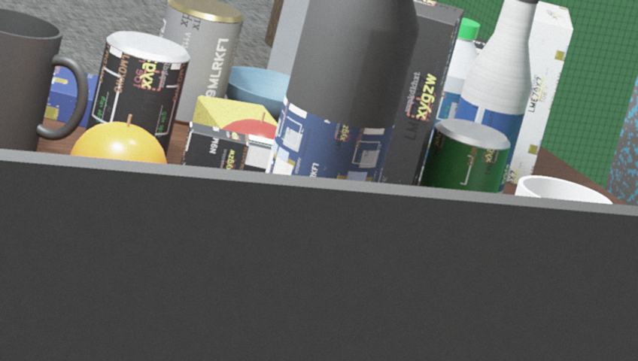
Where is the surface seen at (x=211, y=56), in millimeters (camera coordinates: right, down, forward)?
(-100, -116, 2368)

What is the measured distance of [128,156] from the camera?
204.0cm

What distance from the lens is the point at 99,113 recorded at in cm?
219.1

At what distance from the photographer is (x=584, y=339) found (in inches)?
65.20

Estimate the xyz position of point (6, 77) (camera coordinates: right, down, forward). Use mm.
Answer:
(-262, -86, 2119)

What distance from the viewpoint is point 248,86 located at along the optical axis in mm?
2512

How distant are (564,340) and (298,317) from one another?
201 millimetres

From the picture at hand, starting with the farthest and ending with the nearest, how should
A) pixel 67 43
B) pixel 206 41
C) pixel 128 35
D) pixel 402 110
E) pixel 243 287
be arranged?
pixel 67 43, pixel 206 41, pixel 128 35, pixel 402 110, pixel 243 287

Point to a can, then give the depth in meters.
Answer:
[140,83], 2.170 meters

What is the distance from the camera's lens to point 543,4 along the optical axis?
8.244 feet

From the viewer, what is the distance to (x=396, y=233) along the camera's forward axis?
1.558m

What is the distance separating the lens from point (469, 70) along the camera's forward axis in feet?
7.443

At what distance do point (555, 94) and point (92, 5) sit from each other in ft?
4.515

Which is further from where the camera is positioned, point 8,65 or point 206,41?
point 206,41

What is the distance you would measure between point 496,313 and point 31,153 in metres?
0.341

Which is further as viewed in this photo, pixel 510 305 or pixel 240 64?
pixel 240 64

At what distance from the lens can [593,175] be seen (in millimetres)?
4807

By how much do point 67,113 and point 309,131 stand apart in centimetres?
42.7
